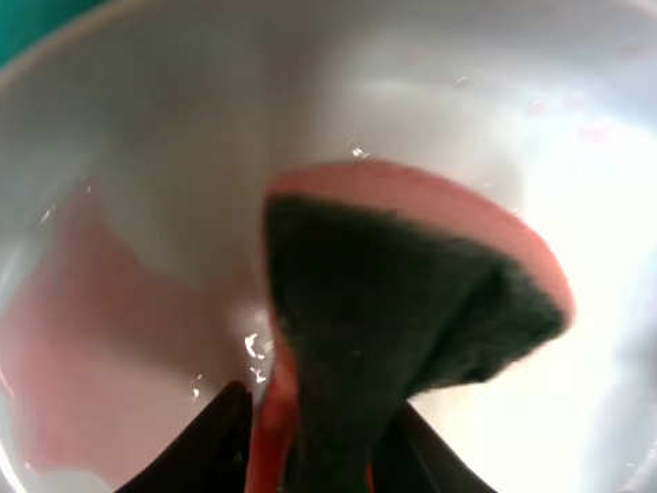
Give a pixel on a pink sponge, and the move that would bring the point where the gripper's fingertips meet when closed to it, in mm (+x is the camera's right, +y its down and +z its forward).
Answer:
[404, 300], offset (20, -23, -3)

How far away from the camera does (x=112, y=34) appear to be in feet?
0.23

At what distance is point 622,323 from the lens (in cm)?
10.3

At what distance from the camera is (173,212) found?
84 millimetres

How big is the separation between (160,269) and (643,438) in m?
0.12

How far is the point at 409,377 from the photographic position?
94 millimetres

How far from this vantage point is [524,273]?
0.10 meters

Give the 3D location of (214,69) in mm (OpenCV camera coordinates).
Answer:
(-20, -31, 76)

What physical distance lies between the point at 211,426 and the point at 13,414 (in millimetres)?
54

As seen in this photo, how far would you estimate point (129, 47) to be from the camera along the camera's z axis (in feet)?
0.24

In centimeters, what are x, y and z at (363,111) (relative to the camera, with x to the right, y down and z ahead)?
(0.6, -2.5, 8.2)

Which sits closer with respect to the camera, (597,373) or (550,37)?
(550,37)

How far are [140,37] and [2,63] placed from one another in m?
0.02

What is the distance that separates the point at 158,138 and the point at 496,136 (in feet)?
0.21

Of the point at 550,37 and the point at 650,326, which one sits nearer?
the point at 550,37

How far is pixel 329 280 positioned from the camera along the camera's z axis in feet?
0.30

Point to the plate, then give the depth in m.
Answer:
[130, 206], 0.083 m

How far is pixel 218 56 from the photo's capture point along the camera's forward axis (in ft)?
0.25
